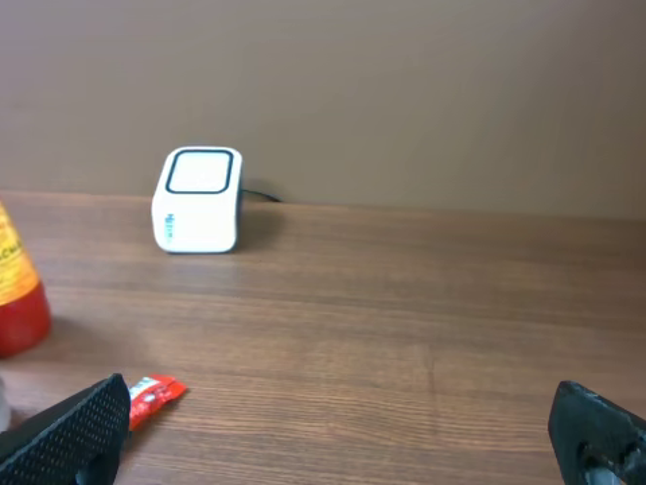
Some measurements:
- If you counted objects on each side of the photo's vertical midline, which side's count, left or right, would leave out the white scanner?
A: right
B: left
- A
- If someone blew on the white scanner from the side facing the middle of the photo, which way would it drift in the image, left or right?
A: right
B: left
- B
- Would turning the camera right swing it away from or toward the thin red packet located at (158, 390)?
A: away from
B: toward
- A
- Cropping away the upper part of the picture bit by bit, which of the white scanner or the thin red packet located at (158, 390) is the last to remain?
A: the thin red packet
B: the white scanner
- A
